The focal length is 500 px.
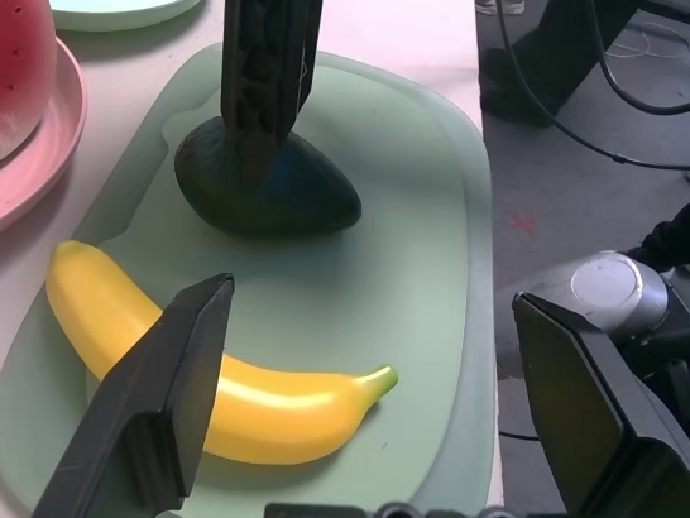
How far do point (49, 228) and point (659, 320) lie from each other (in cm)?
51.1

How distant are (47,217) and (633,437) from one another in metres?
0.26

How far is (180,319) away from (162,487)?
3.1cm

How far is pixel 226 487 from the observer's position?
190 mm

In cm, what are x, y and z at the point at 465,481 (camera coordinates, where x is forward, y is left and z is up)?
(21.1, -5.1, -9.5)

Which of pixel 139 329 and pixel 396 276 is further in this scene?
pixel 396 276

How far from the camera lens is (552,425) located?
4.01 inches

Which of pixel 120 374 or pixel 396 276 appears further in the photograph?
pixel 396 276

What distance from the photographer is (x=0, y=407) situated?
191mm

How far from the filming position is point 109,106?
296mm

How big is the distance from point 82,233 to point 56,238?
12 millimetres

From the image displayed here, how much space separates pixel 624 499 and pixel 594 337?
0.03 metres

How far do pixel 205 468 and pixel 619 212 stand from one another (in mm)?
1438

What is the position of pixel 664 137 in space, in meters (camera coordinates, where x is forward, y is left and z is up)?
(1.594, -0.993, 0.380)

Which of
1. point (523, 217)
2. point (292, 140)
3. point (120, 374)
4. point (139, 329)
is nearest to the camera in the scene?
point (120, 374)

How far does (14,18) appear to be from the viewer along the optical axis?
236 millimetres

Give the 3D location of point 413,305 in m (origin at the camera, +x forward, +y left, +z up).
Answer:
(0.259, -0.035, -0.024)

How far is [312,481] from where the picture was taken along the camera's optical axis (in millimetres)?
198

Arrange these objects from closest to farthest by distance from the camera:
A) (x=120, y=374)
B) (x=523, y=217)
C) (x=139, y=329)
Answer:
(x=120, y=374) < (x=139, y=329) < (x=523, y=217)

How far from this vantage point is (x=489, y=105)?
1.51 metres

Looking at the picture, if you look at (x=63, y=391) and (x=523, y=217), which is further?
(x=523, y=217)

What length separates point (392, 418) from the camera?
0.22m

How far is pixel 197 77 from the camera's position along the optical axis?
0.33m
